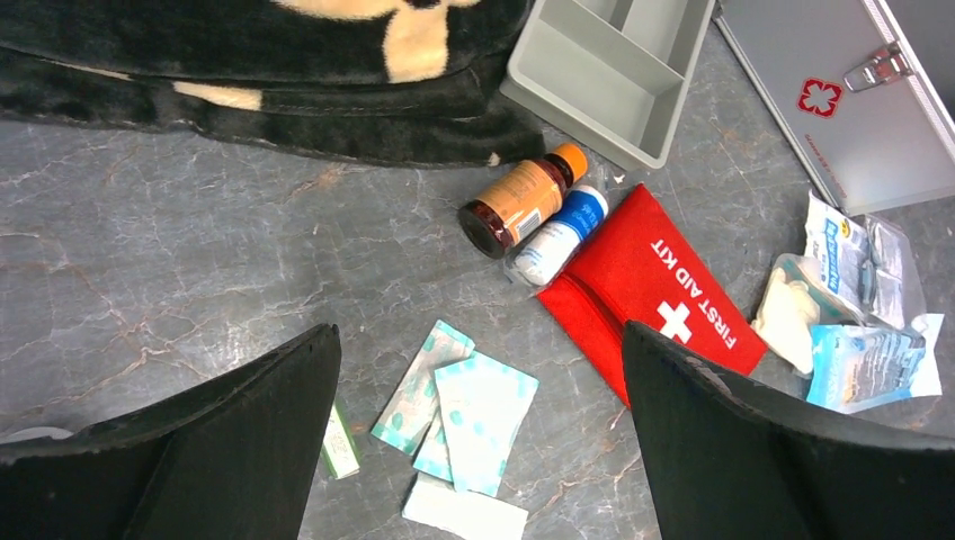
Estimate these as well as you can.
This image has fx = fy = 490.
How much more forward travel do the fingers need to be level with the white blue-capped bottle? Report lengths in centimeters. 13.8 centimeters
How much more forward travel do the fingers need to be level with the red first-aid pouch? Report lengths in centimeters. 15.3 centimeters
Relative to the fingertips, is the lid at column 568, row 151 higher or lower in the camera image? higher
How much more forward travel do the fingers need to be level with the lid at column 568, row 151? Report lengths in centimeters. 21.0 centimeters
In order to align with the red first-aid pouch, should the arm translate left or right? right
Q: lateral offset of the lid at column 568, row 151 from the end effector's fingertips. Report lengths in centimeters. 6.3 centimeters to the right
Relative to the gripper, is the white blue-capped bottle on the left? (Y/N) N
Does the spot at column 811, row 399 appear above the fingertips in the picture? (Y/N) N
